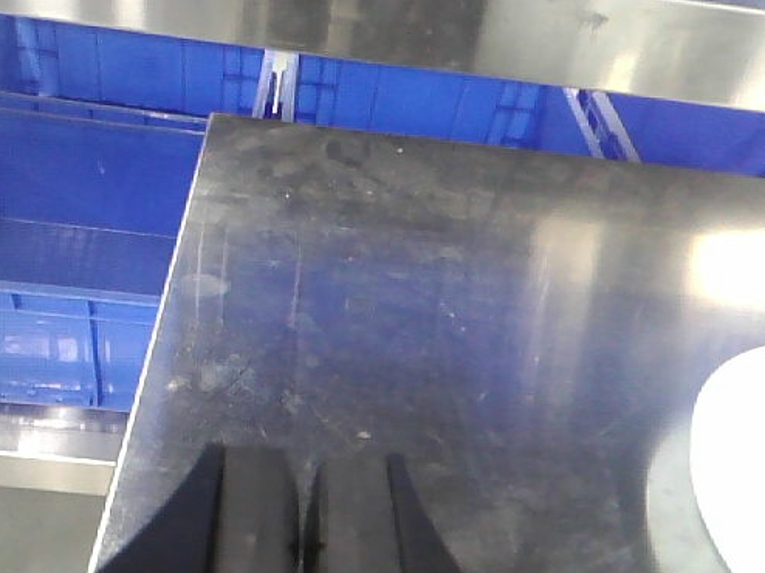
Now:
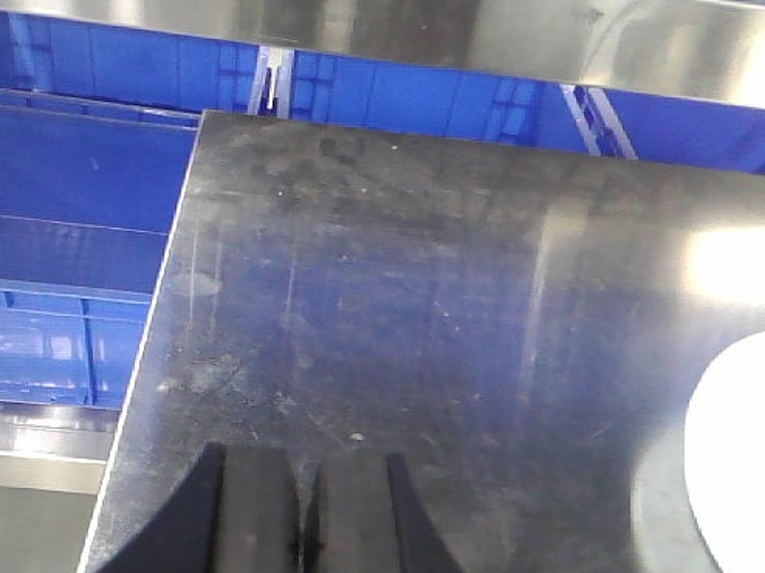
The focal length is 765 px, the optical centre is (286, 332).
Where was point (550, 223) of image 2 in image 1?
[554, 225]
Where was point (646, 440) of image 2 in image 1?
[650, 439]
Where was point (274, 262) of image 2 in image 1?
[281, 263]
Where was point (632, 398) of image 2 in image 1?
[636, 398]
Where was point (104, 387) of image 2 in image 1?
[110, 389]
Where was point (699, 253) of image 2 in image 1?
[702, 255]
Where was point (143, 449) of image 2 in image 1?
[153, 446]
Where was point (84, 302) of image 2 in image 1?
[90, 304]
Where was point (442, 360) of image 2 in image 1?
[447, 360]
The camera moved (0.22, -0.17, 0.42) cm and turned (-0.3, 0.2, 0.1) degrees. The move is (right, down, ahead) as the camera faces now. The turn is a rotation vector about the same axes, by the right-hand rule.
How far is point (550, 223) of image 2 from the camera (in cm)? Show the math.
In image 1: (554, 225)
Lens distortion: small
With the camera's turn undone = (554, 225) rotated by (0.3, -0.2, -0.1) degrees = (551, 221)
Parallax in y = 221 - 223 = -2 px, too small to triangulate
Depth ≈ 44.2 cm
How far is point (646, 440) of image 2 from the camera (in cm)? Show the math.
In image 1: (650, 439)
Lens distortion: small
With the camera's turn undone = (650, 439) rotated by (0.3, -0.2, -0.1) degrees = (647, 434)
Parallax in y = 434 - 440 = -6 px, too small to triangulate
Depth ≈ 33.2 cm
